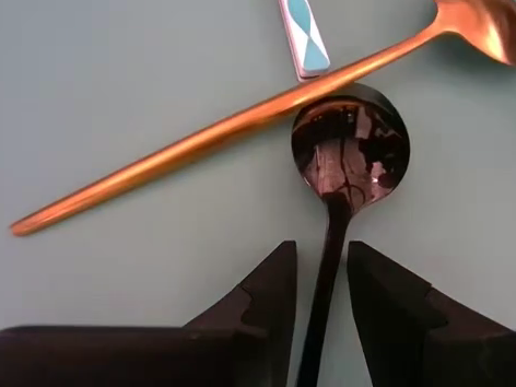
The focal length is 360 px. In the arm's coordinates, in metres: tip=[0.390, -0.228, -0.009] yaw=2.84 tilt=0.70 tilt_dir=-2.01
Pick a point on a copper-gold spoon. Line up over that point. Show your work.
Copper-gold spoon: at (208, 136)
Where the gripper would land: (320, 255)
Error right in the image ≈ -0.036 m
Error up in the image ≈ 0.035 m
Image right, in the arm's axes = (cos(yaw), sin(yaw)) = (cos(2.84), sin(2.84)) = (-0.955, 0.297)
Image up, in the arm's axes = (-sin(yaw), cos(yaw)) = (-0.297, -0.955)
Move = error right · image right + error up · image up = -0.036 · (-0.955, 0.297) + 0.035 · (-0.297, -0.955) = (0.024, -0.044) m
Goal = tip + move = (0.390, -0.228) + (0.024, -0.044) = (0.414, -0.272) m
Length of the move = √(0.024² + (-0.044)²) = 0.050 m
Lined up before moving (within 0.02 m)? 0.050 ≥ 0.02, so no
